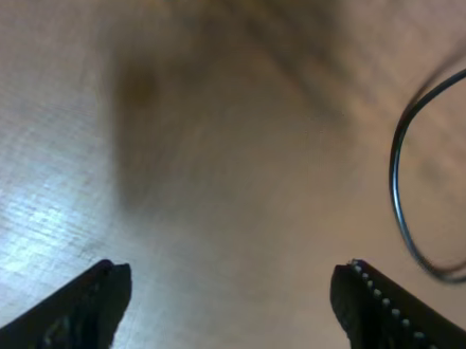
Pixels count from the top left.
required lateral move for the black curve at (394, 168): right
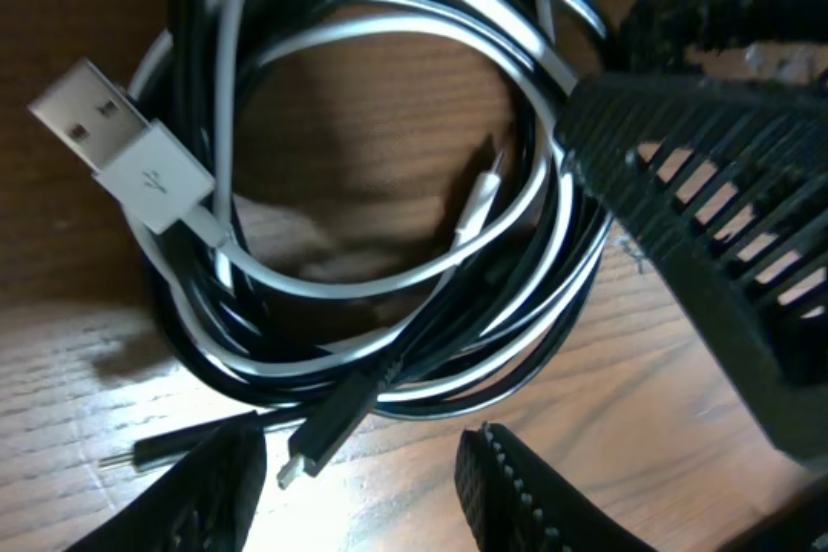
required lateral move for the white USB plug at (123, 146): left
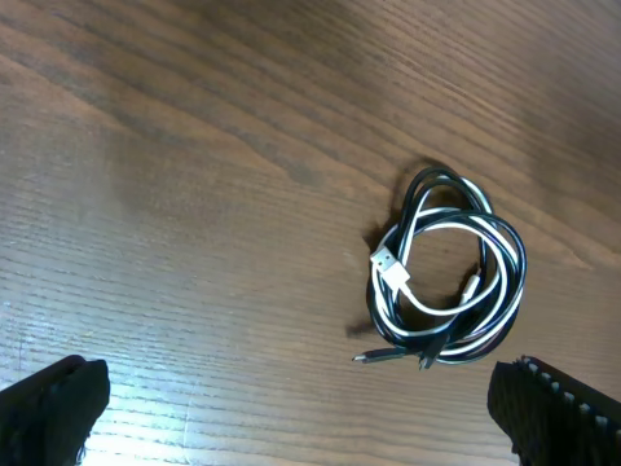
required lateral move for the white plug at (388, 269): right
